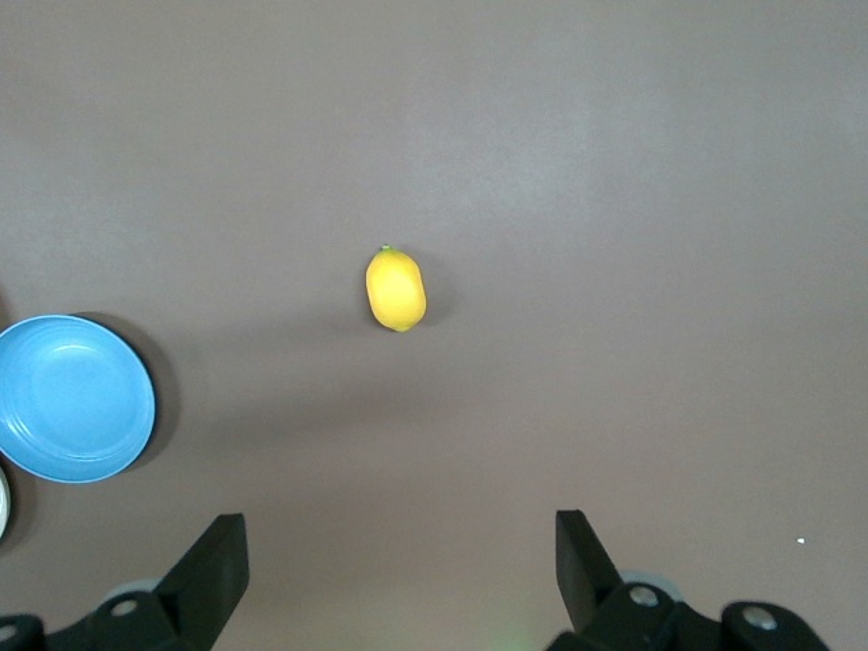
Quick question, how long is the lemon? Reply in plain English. Probably 0.095 m.
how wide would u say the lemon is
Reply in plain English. 0.059 m wide.
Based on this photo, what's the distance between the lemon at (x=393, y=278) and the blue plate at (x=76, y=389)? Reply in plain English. It's about 0.396 m.
